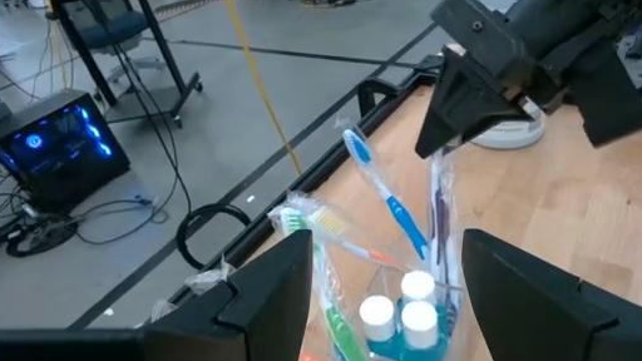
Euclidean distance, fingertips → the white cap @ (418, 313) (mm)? 166
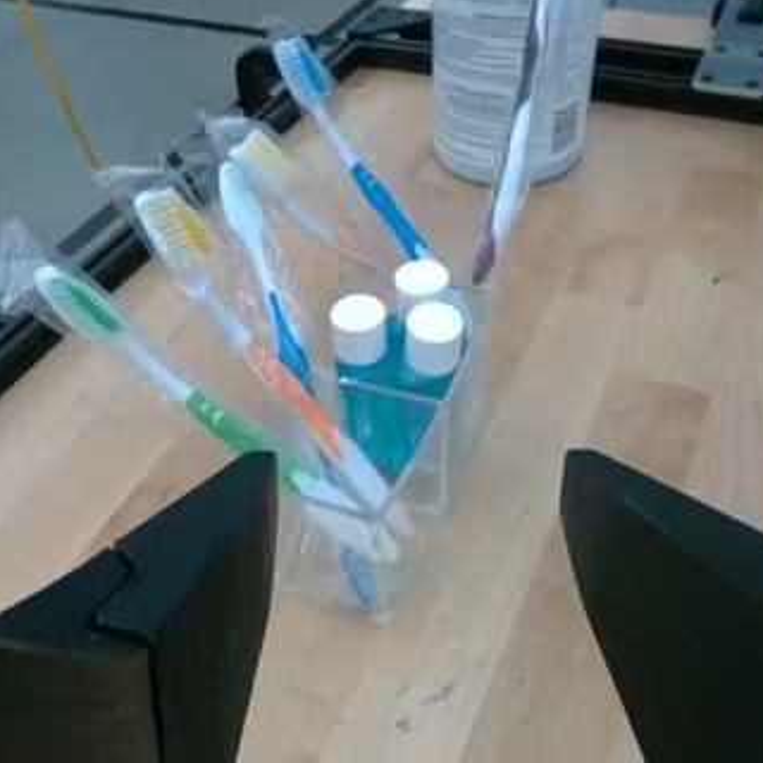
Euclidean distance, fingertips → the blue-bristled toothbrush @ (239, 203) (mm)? 208
